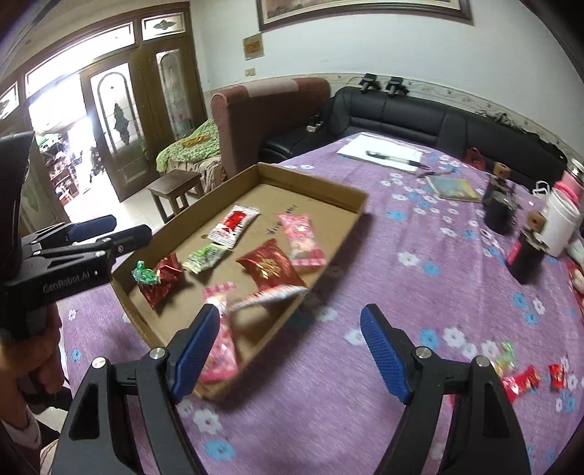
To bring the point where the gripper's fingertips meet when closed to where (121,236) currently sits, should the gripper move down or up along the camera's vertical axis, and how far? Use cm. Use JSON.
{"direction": "up", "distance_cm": 4.4}

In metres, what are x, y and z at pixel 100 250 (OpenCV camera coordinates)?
(-0.127, 0.003, 0.109)

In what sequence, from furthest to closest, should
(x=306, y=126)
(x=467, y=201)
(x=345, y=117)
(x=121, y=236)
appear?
1. (x=306, y=126)
2. (x=345, y=117)
3. (x=467, y=201)
4. (x=121, y=236)

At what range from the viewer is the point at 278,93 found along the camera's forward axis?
1206 millimetres

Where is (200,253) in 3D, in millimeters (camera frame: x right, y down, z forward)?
(-105, 8, 247)

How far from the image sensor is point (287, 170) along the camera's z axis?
13.62 inches

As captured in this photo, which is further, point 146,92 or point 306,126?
point 146,92

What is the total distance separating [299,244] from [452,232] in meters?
0.23

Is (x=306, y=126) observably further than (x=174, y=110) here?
No

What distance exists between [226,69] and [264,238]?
9.673ft

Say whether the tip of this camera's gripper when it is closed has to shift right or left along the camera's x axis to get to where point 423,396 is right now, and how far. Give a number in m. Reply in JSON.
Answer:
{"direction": "right", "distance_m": 0.042}

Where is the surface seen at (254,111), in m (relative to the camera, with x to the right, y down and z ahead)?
(-0.221, -0.809, 1.171)

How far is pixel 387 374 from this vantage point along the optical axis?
0.07m

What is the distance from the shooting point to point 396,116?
1.12m

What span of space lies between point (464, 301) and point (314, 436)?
0.668ft

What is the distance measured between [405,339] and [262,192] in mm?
330

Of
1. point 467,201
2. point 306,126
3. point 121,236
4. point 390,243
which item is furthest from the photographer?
point 306,126

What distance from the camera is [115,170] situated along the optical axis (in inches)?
82.88

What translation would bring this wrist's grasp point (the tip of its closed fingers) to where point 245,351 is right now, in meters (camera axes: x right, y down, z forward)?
(-0.041, 0.057, 0.052)

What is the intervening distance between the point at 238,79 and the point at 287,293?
9.328 ft

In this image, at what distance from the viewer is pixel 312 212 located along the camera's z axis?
0.32m

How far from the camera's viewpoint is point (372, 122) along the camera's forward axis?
124.1 cm

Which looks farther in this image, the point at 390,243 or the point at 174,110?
the point at 174,110

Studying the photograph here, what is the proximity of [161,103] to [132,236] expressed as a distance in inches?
125.46

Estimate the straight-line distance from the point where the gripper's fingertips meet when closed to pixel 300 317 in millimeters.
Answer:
84

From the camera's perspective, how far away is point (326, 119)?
57.06 inches

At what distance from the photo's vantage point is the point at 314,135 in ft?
4.45
